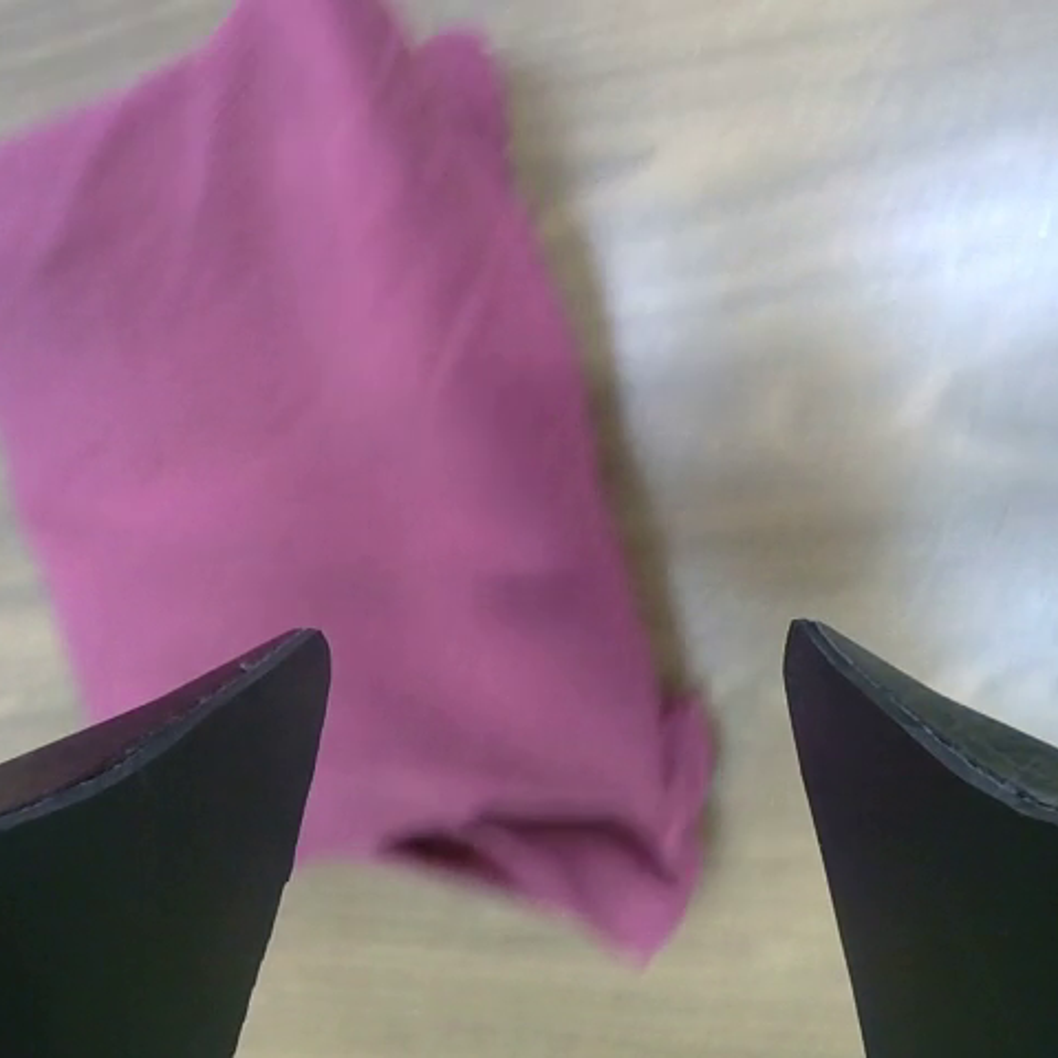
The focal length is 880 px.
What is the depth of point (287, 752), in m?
0.128
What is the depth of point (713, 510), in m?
0.218
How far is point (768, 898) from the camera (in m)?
0.235
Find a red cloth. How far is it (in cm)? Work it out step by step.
Location: (243, 298)
Opposite edges: (159, 74), (500, 887)
Size in pixels = √((500 - 159)² + (887 - 74)²) = 882 px
Real size ≈ 22.7 cm
Depth = focal length × real size / size in pixels = 880 × 22.7 / 882 = 22.6 cm
